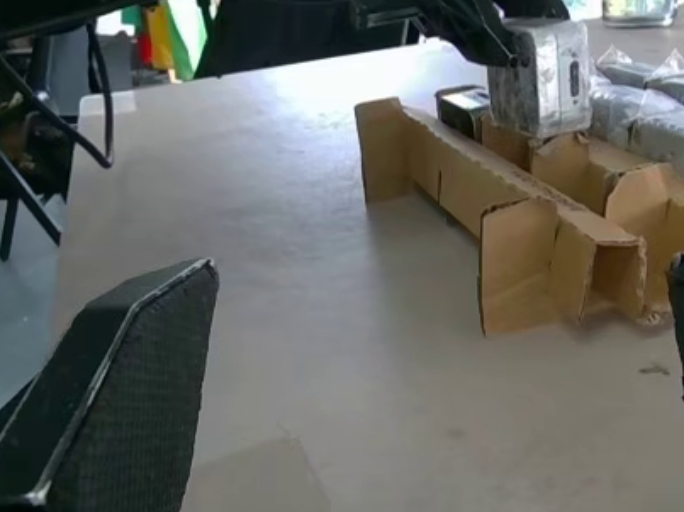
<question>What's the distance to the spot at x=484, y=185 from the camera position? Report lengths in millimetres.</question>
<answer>It's 278 millimetres away.</answer>
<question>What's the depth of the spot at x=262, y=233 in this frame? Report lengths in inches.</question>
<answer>13.0 inches, roughly.</answer>
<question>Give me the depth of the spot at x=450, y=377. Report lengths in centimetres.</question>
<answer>21.3 centimetres, roughly.</answer>
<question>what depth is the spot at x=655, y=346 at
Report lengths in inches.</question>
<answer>8.4 inches.</answer>
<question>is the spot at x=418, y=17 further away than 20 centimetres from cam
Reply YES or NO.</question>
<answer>YES</answer>
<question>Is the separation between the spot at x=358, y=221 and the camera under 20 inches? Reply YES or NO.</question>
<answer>YES</answer>
